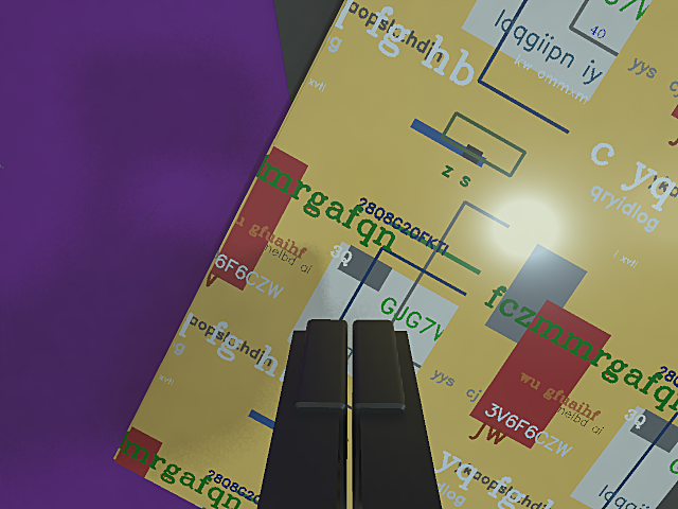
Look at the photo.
Now find how far the spot at pixel (188, 443) is from the spot at pixel (500, 373). I need it in centimeters. Answer in JSON. -> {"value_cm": 10.7}
Is the gap between the camera and the book seen at (463, 241) smaller than 17 cm? Answer in JSON. -> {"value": true}
Give an estimate of the distance between the book seen at (463, 241) and the spot at pixel (529, 338). I need it in centimeters. Answer in JSON. -> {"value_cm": 3.7}
Tell me the distance between the camera and the spot at pixel (500, 373). I need it in centimeters. Answer in JSON. -> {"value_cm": 14.0}
I want to know how far the spot at pixel (453, 103) is from the camera. I need it in centimeters. Answer in JSON. -> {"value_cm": 12.8}
